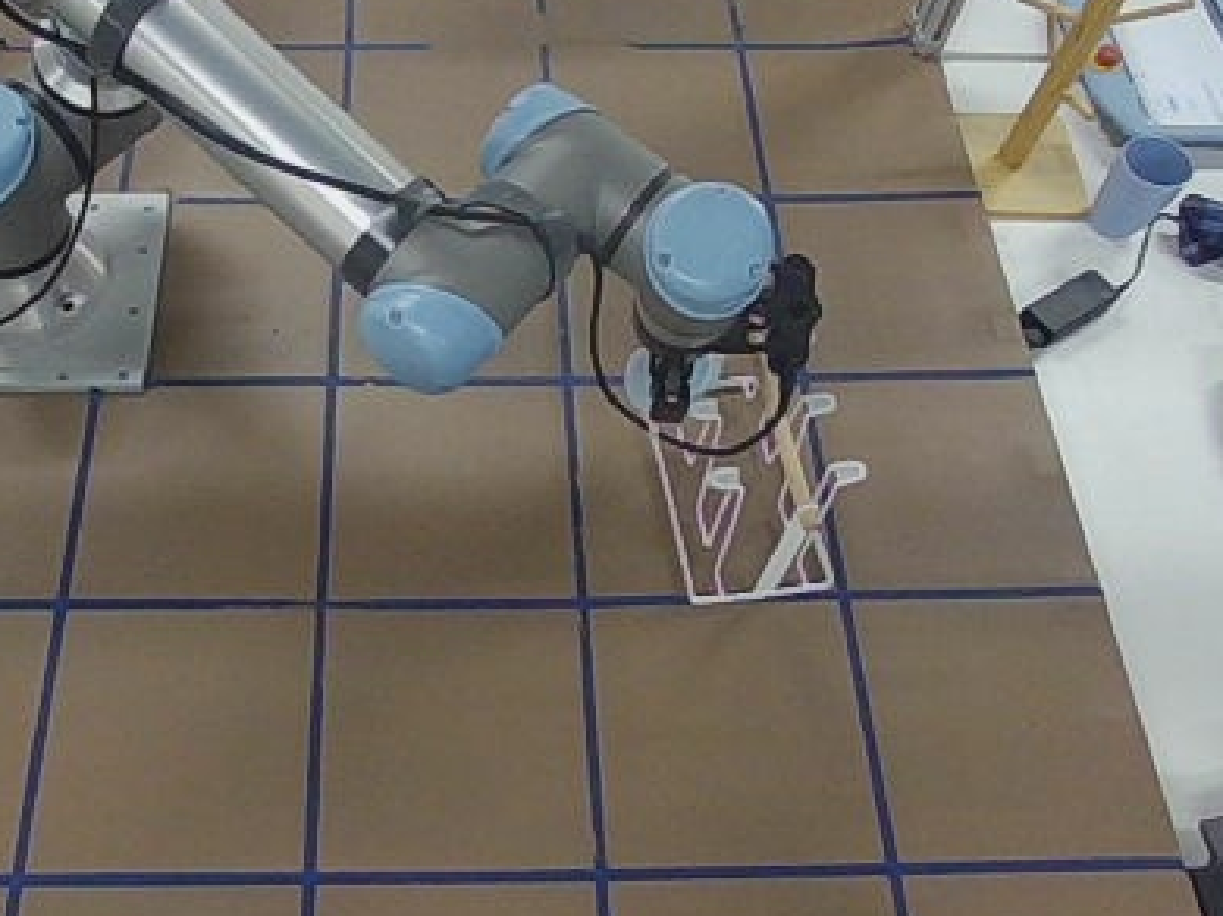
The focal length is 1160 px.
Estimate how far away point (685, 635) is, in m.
1.044
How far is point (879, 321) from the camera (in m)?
1.215
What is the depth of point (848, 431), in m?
1.147
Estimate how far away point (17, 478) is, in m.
1.125
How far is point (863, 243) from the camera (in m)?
1.263
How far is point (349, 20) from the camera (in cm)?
144.2
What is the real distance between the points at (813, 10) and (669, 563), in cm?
78.8
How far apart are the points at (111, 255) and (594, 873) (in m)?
0.775
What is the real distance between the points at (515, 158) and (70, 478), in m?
0.611
